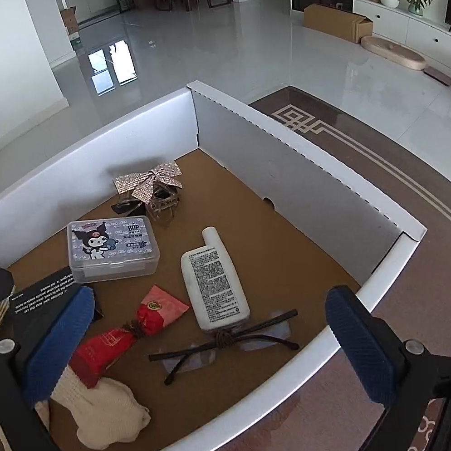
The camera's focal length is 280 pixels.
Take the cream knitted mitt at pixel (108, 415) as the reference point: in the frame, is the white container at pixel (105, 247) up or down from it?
Up.
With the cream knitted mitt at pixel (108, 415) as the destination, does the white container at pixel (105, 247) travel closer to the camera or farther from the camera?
Closer.
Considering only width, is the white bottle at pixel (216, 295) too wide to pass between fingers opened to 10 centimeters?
No.
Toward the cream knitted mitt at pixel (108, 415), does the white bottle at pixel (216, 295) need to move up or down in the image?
Down.
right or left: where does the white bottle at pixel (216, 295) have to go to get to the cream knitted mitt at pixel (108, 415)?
Left.
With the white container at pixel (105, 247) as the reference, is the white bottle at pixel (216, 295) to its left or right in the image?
Right.
